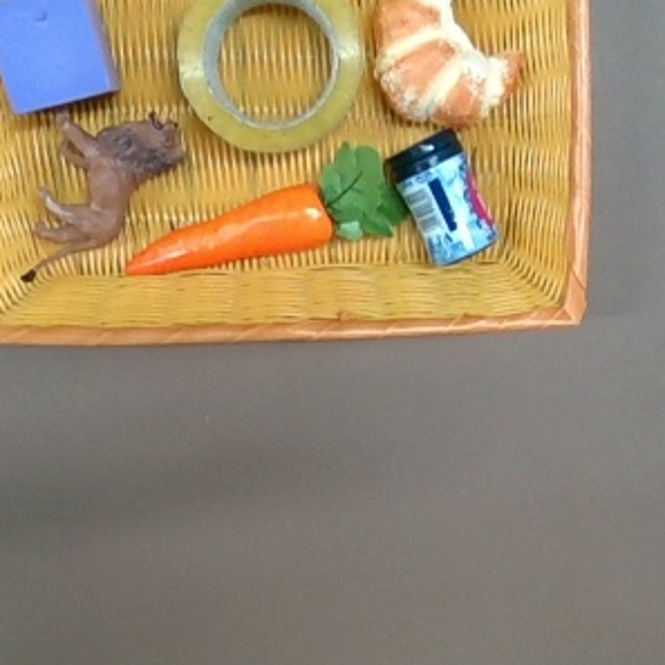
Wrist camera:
- If the toy croissant stays put and the purple block at <50, 50> is nudged so they touch, which way is the purple block at <50, 50> nudged, right or left, as the camera sees it?
- Right.
- If this photo were mirrored by mistake, on which side of the toy croissant would the purple block at <50, 50> appear, right or left?
- Right.
